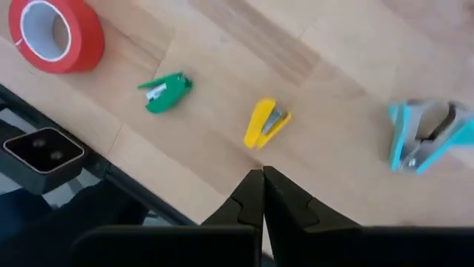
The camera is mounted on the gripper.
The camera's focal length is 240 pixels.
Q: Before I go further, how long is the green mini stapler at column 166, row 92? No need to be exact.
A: around 39mm
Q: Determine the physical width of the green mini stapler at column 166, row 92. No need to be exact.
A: around 25mm
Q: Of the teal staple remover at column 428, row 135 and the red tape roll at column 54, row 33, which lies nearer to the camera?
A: the teal staple remover
